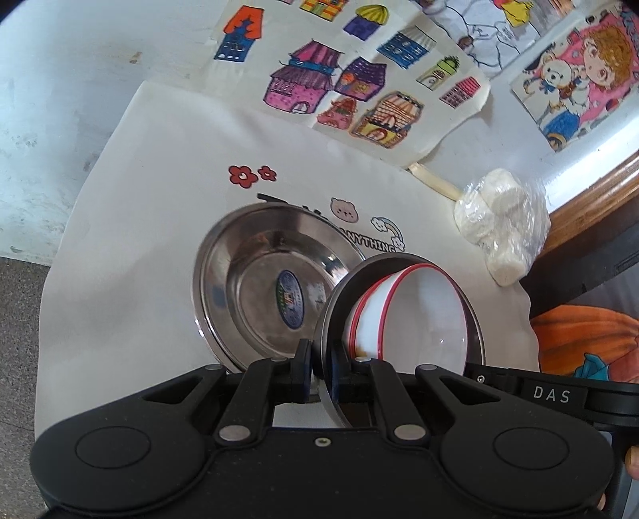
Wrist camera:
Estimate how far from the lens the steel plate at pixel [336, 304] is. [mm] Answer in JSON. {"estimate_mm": 144}
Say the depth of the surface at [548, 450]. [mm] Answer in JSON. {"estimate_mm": 43}
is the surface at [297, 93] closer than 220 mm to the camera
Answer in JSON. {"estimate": false}
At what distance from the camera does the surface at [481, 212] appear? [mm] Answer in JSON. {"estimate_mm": 460}
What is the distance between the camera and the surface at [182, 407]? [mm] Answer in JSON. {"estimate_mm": 65}
